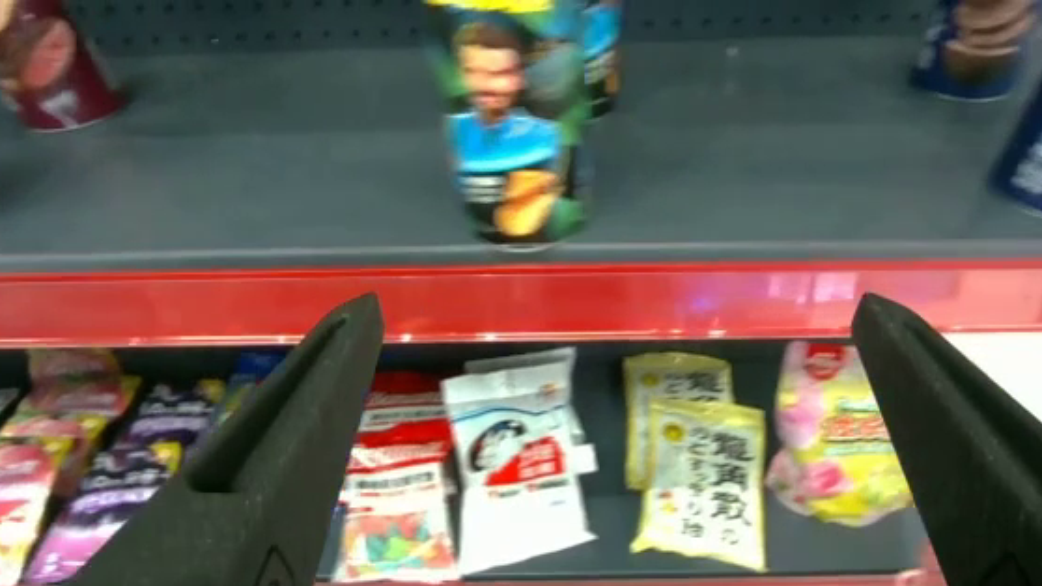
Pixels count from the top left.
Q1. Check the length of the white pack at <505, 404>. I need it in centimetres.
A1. approx. 21.1 cm

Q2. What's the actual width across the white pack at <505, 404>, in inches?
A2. approx. 4.7 in

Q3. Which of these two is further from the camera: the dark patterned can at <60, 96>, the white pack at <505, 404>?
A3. the white pack

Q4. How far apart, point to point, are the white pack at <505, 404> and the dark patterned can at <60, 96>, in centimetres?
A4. approx. 46.7 cm

